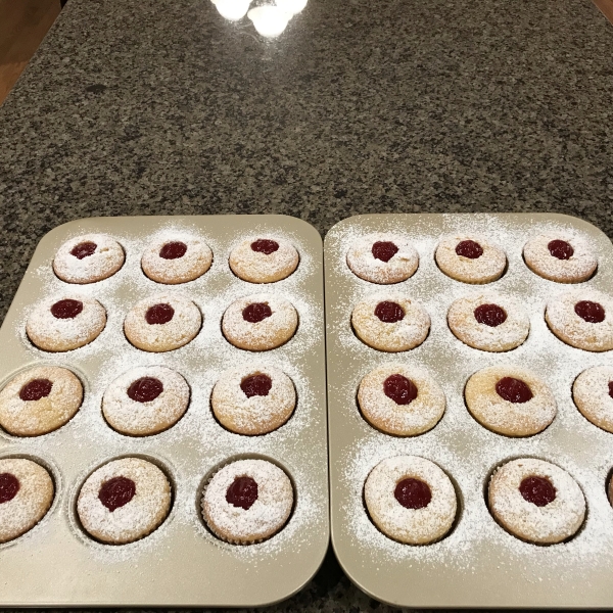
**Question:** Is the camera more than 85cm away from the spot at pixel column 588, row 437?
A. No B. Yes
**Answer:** A. No

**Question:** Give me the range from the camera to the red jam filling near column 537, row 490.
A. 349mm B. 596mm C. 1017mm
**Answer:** B. 596mm

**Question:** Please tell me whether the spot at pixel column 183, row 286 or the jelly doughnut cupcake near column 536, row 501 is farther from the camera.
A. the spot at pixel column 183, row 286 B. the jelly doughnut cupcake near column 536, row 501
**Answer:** A. the spot at pixel column 183, row 286

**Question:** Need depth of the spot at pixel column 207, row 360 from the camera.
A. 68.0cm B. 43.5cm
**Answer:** A. 68.0cm

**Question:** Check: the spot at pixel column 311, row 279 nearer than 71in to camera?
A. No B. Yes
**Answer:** B. Yes

